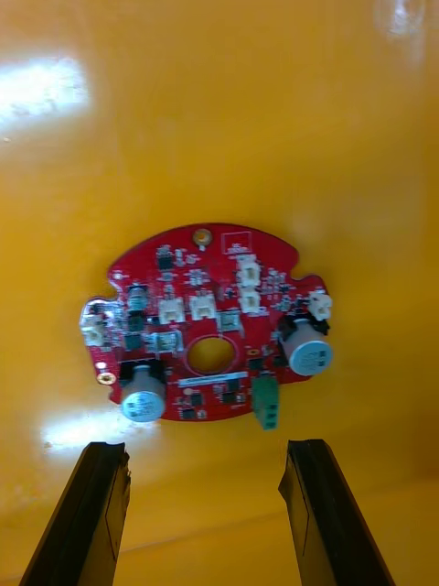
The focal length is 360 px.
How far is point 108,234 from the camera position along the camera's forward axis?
12.9cm

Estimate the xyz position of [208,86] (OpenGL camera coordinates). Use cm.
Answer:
(-0.1, 6.4, -11.6)

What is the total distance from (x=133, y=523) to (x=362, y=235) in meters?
0.17

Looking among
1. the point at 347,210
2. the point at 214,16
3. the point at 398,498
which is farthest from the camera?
the point at 398,498

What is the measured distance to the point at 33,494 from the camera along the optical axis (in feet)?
0.55

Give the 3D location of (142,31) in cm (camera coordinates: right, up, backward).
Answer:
(-2.1, 7.7, -10.9)

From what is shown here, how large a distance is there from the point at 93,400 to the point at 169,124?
4.47 inches

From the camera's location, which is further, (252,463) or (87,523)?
(252,463)

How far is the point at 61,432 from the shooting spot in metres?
0.16

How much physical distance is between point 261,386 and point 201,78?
0.380 feet

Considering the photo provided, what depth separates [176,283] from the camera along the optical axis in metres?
0.13

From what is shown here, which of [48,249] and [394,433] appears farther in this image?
[394,433]

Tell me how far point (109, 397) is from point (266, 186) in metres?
0.10

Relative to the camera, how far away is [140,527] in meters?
0.18

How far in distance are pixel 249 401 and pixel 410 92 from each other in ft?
0.43

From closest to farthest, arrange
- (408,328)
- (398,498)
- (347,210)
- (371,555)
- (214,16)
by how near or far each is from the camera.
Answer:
(371,555)
(214,16)
(347,210)
(408,328)
(398,498)

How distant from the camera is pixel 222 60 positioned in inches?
4.49

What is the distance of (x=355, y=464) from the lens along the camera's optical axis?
179 mm

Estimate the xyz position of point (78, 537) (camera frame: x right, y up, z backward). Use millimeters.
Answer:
(-27, -51, -71)

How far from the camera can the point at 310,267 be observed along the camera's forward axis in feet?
0.46

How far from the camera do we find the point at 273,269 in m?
0.13

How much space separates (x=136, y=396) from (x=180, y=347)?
0.02 m

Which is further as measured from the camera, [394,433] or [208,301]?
[394,433]
